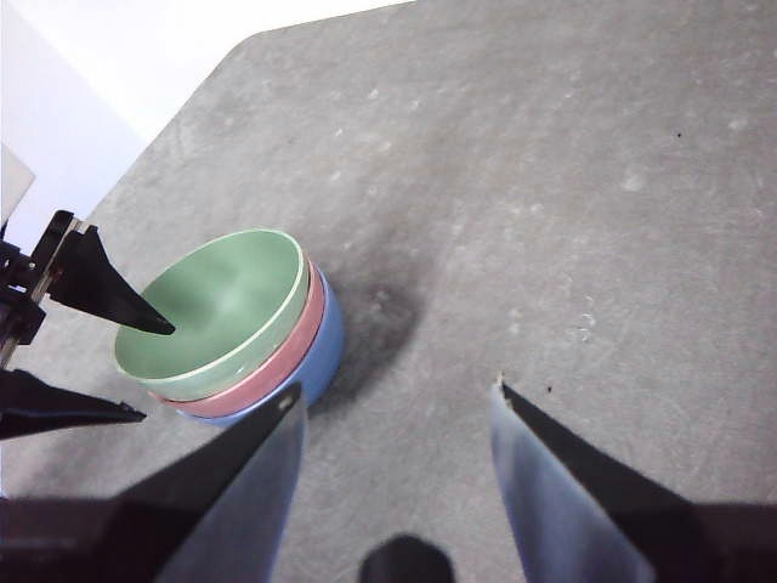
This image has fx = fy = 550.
[INFO] finger-to-blue bowl at (313, 373) gap: 27 centimeters
[INFO] the green bowl at (233, 296) fingertip range: 37 centimeters
